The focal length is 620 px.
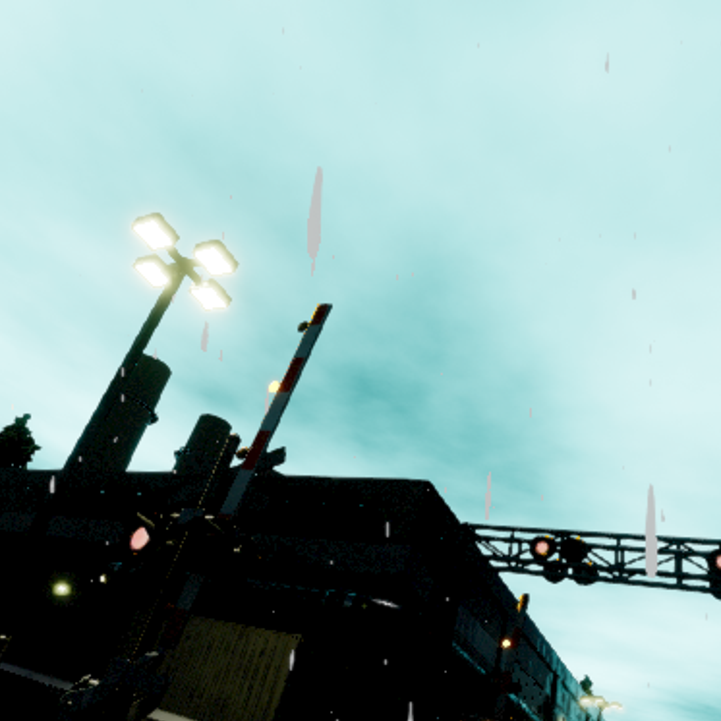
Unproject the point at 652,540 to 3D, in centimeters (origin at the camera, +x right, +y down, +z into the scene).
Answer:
(81, 51, 166)

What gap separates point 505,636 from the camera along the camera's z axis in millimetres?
26795

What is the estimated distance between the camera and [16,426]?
137 ft

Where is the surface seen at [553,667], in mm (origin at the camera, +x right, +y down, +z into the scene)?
(11227, 17918, 33484)

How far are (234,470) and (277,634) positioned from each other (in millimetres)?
7881

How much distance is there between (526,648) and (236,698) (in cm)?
2144

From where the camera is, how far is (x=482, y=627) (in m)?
25.0

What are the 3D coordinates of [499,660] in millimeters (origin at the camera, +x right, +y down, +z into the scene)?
(6299, 13603, 26128)

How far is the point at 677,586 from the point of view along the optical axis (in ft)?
48.0

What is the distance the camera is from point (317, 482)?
22.9 metres

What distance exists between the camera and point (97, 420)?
36.4 ft

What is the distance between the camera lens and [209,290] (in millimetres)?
13751

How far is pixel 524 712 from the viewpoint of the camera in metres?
24.5

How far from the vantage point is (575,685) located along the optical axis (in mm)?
37779

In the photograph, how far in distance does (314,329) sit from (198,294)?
554cm
